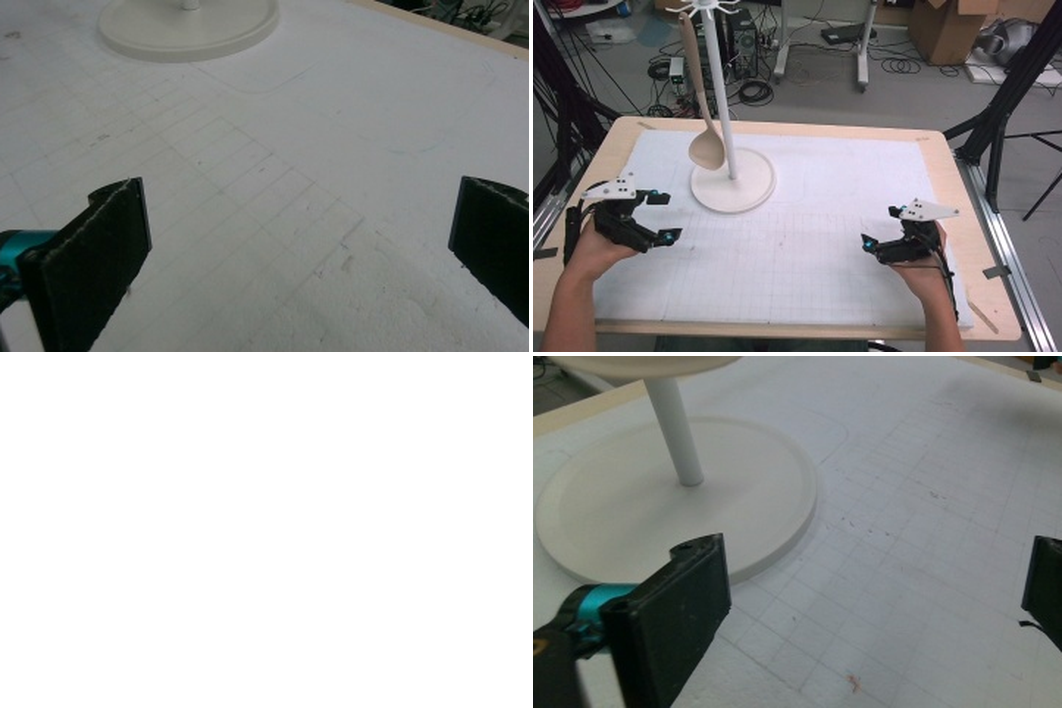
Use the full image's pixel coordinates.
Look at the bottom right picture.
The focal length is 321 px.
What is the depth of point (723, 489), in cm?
26.2
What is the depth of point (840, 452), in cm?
33.4
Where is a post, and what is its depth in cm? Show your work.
Pixel: (674, 436)
Endpoints: (663, 435), (688, 427)
Size in the image = √((688 − 663)² + (435 − 427)²) = 26 px
Actual size ≈ 1.8 cm
Depth = focal length × actual size ÷ size in the image = 321 × 1.8 ÷ 26 = 22.2 cm
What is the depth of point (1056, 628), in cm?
8.3
